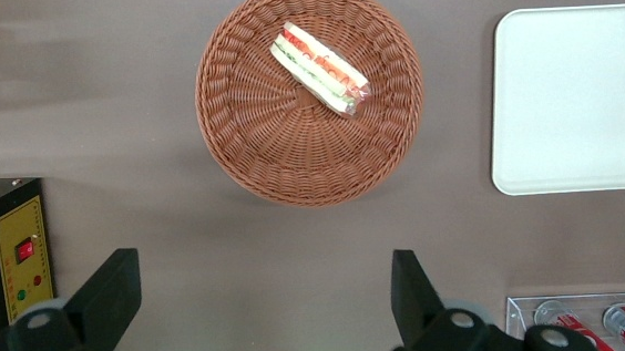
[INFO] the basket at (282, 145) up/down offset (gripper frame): 6.0 centimetres down
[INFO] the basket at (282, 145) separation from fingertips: 44.6 centimetres
